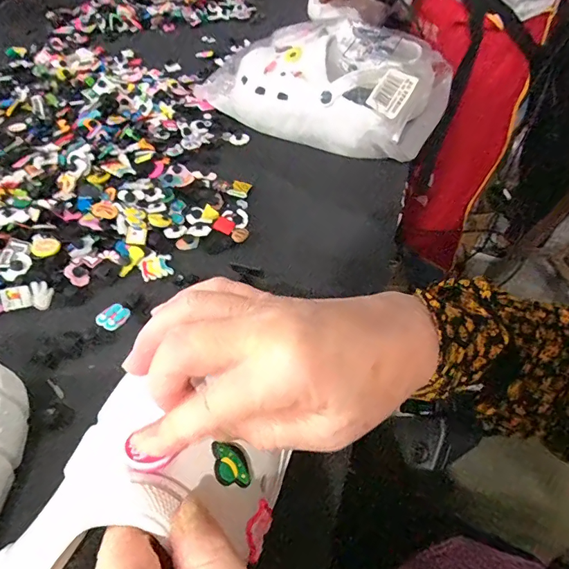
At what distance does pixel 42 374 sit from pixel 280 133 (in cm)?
41.7

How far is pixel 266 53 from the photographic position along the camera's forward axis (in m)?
0.61

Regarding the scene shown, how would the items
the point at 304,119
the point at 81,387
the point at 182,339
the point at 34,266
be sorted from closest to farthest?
the point at 182,339
the point at 81,387
the point at 34,266
the point at 304,119

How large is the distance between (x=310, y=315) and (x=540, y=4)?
0.74 m

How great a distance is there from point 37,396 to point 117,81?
54.2 centimetres

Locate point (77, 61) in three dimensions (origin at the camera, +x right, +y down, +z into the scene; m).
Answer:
(-0.365, -0.394, 0.755)

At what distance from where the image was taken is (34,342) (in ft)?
1.23

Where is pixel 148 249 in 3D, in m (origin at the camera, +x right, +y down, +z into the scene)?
(-0.142, -0.037, 0.447)

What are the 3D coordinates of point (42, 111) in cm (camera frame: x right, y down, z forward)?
(-36.2, -25.8, 64.0)

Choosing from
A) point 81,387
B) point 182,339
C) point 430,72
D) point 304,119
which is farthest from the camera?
point 430,72

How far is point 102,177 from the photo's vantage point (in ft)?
1.69

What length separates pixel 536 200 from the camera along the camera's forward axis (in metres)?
1.34

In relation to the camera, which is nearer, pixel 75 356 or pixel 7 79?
pixel 75 356

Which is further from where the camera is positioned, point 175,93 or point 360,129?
point 175,93

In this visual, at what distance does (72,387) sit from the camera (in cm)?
34.8

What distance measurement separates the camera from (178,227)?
1.541ft

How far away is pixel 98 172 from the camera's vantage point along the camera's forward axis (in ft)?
1.70

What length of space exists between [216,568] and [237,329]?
88 millimetres

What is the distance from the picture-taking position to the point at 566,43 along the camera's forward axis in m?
0.85

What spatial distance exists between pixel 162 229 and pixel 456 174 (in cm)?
67.8

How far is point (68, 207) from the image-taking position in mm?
470

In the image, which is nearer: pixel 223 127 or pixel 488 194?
pixel 223 127

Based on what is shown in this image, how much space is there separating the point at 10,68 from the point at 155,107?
1.062 ft
